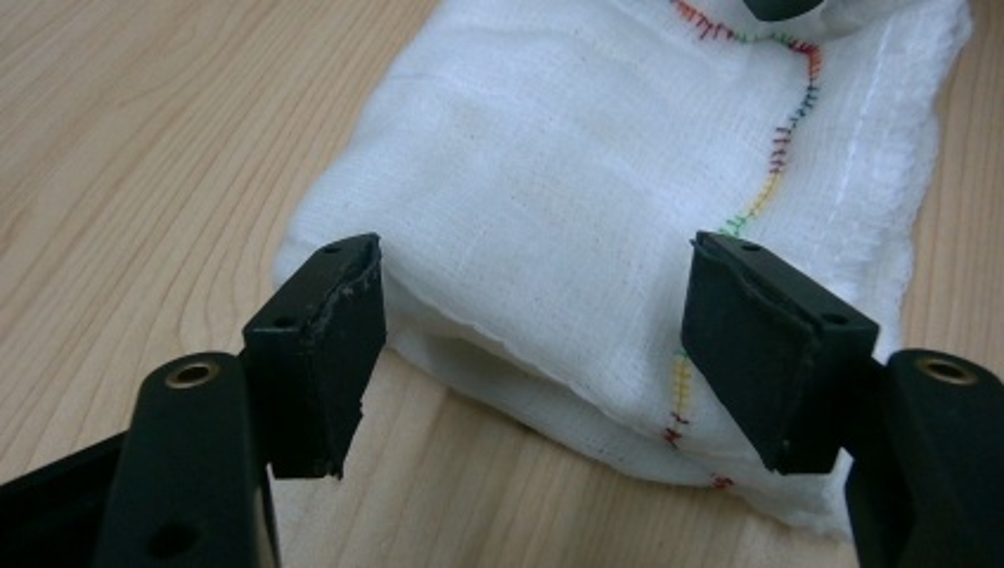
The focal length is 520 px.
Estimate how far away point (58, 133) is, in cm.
16.9
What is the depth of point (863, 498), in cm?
6.4
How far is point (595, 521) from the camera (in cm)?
11.0
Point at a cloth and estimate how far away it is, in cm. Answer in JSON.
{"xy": [583, 128], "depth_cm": 11.2}
